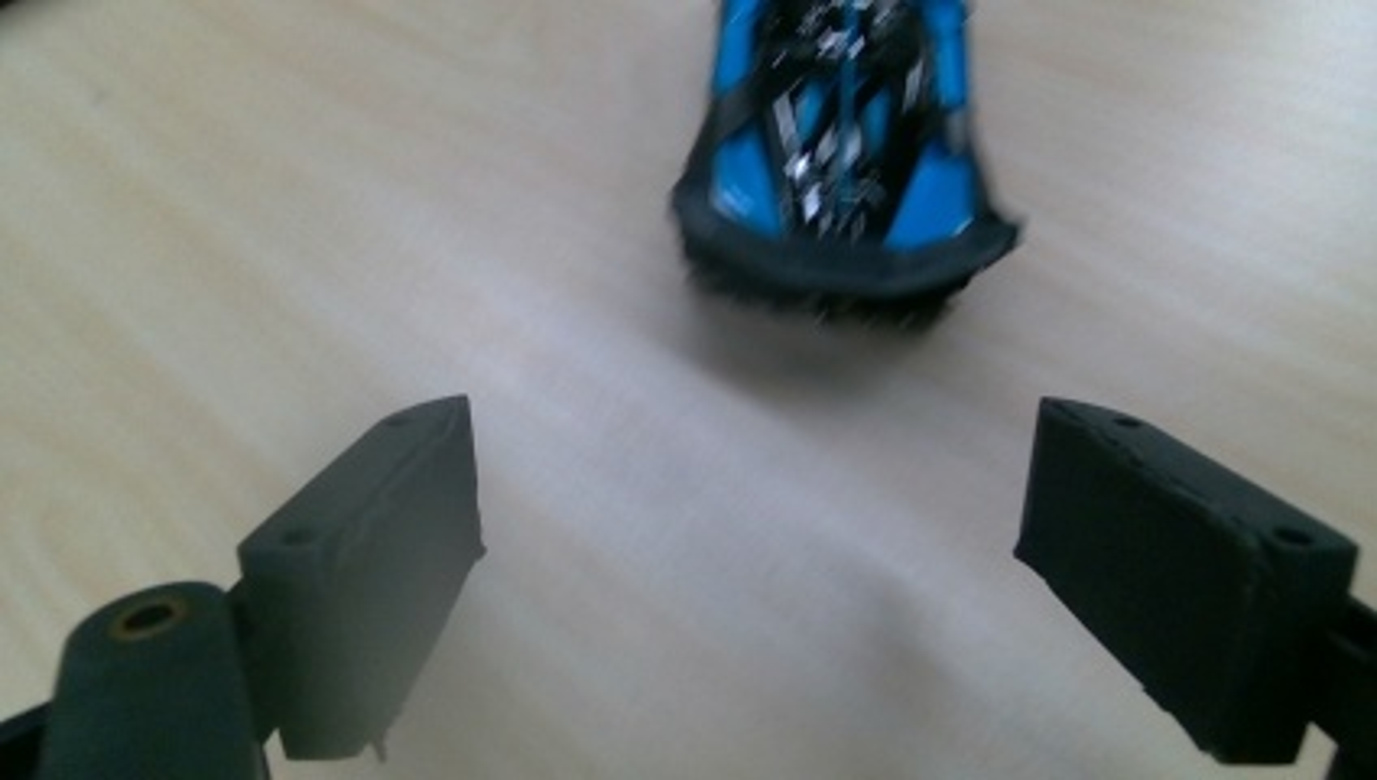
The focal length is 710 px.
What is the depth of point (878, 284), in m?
0.13
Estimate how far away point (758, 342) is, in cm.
16.1
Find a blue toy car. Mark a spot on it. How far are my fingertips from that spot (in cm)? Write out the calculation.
Where the fingertips would meet: at (743, 430), depth ≈ 11.2 cm
Blue toy car: at (839, 219), depth ≈ 14.4 cm
Ahead = object depth - fingertip depth = 14.4 - 11.2 = 3.2 cm
Right of the fingertips ≈ 2.2 cm
Down from the fingertips ≈ -4.1 cm
Straight-line distance = √(ahead² + right² + down²) = √(3.2² + 2.2² + (-4.1)²) = 5.6 cm
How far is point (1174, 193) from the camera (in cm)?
17.8
